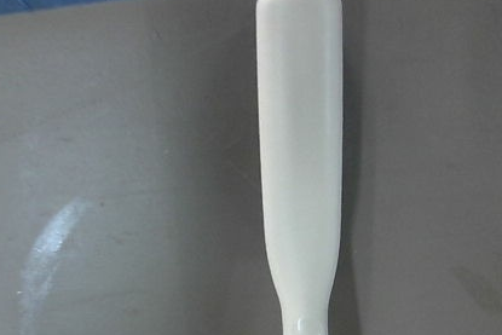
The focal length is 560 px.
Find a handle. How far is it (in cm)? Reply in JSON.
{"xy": [298, 12], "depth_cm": 25.0}
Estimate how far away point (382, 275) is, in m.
0.34
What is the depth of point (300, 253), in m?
0.28
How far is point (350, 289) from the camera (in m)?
0.34
